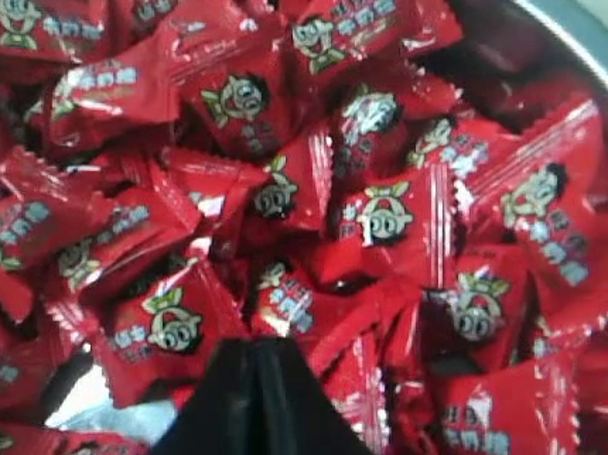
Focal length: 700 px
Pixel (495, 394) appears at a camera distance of 14cm.
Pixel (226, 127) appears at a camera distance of 17cm.
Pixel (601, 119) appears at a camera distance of 14cm.
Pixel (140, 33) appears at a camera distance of 18cm.
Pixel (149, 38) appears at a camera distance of 17cm.
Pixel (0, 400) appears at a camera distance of 17cm.
